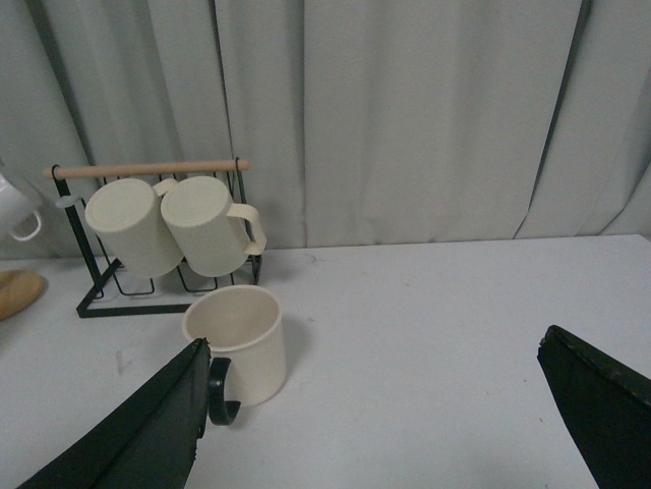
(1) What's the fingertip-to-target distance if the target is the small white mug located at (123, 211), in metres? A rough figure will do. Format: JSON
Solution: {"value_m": 0.40}
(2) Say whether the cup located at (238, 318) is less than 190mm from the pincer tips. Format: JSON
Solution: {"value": false}
